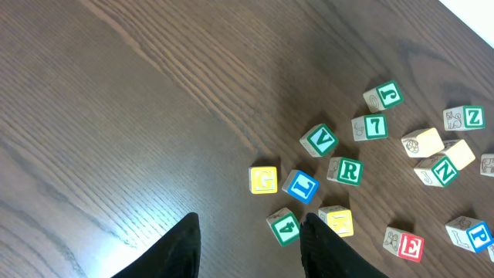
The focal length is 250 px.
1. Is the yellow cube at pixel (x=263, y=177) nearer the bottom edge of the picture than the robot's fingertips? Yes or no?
no
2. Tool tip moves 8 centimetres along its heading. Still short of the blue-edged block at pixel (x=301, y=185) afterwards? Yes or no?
yes
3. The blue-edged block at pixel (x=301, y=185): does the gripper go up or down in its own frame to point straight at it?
down
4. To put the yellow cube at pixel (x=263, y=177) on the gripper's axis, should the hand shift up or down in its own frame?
down
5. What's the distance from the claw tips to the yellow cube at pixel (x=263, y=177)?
20 centimetres
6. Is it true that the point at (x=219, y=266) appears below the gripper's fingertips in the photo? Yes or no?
yes
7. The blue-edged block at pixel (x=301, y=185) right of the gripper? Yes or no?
yes
